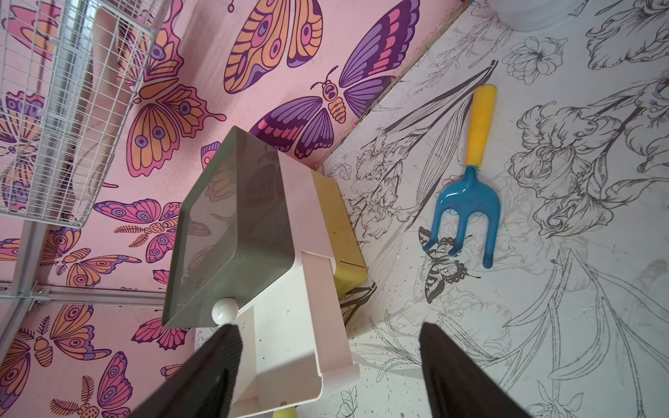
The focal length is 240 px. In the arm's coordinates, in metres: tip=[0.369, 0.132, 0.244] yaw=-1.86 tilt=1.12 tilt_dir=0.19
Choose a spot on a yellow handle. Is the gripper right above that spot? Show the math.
Yellow handle: at (486, 92)
Where the gripper would land: (486, 335)
Gap right in the image ~ 0.073 m
Gap up in the image ~ 0.254 m
Image right, in the arm's axes = (cos(yaw), sin(yaw)) = (cos(-1.86), sin(-1.86)) = (-0.285, -0.958)
Image up, in the arm's axes = (-sin(yaw), cos(yaw)) = (0.958, -0.285)
Move = gap right * image right + gap up * image up = 0.073 * (-0.285, -0.958) + 0.254 * (0.958, -0.285) = (0.223, -0.142) m
Goal = tip + move = (0.369, 0.132) + (0.223, -0.142) = (0.592, -0.010) m
Length of the move = sqrt(0.223**2 + (-0.142)**2) = 0.264 m
Lined up (within 0.02 m)? 0.264 >= 0.02, so no
